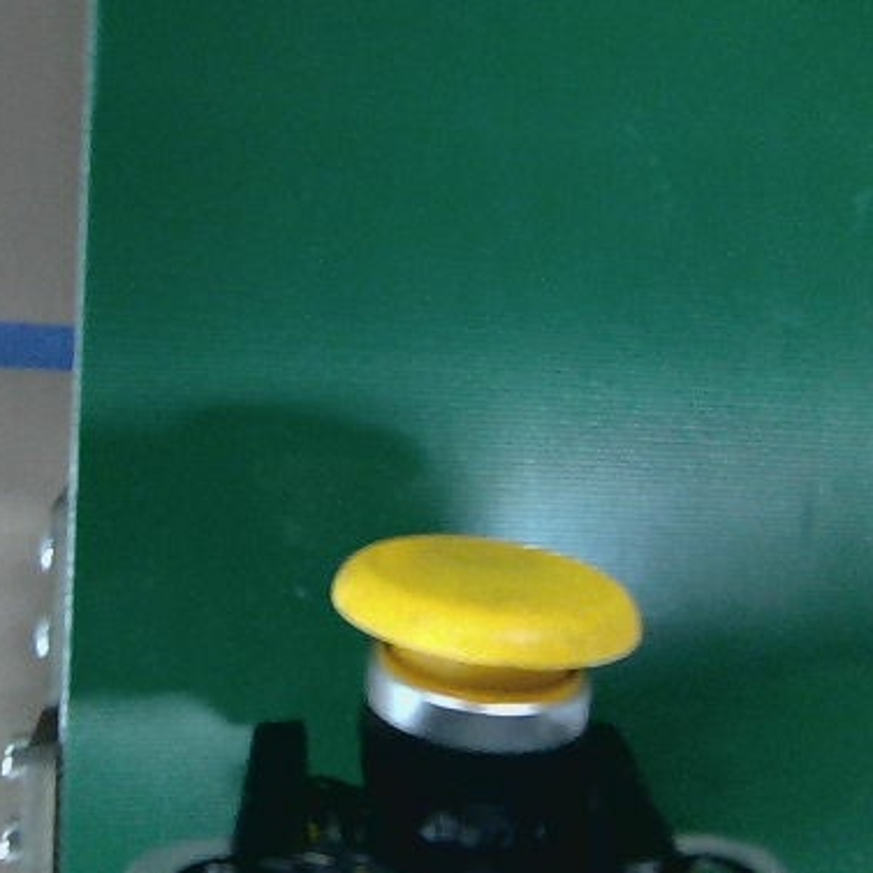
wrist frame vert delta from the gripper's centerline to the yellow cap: Up 32 mm.
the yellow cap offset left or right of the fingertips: Right 3 mm.
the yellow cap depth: 134 mm.
